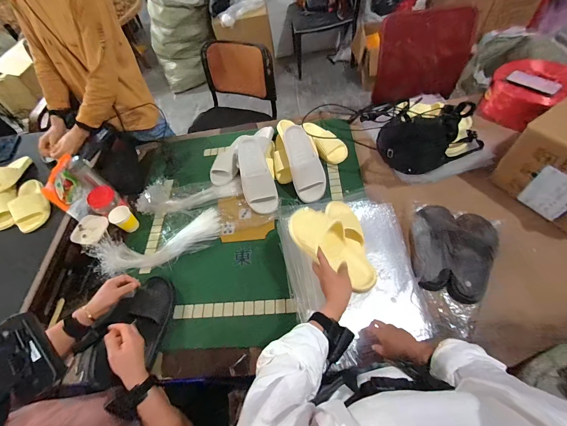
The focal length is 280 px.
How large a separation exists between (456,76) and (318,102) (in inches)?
38.13

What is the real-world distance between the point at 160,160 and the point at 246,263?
58.7 centimetres

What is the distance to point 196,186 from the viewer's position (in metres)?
1.023

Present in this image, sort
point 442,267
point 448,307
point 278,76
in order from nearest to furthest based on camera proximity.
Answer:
point 442,267 < point 448,307 < point 278,76

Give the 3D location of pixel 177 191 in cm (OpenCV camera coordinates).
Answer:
(-38.1, -7.7, 100.0)

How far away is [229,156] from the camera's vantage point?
3.349 feet

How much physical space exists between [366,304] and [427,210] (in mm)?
340

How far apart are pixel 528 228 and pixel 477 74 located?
69.6 centimetres

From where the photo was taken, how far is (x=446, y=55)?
4.044 feet

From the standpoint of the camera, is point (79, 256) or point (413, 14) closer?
point (79, 256)

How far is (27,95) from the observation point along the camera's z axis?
6.088ft

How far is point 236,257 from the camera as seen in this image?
0.878 m

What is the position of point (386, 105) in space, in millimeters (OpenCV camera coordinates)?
(391, -408, 1056)

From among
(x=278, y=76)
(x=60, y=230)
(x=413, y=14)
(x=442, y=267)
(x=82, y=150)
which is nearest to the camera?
(x=442, y=267)

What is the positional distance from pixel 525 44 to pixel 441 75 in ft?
1.032

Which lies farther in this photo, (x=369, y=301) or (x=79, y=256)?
(x=79, y=256)

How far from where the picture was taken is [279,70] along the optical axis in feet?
7.243

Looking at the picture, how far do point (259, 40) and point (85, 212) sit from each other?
168.0 cm

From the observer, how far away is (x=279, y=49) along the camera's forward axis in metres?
2.167

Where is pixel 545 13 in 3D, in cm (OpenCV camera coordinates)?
(159.8, -121.4, 169.0)

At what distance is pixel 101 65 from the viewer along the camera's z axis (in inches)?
35.73

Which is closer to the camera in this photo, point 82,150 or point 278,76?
point 82,150

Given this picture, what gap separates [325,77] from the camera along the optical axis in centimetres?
203.0
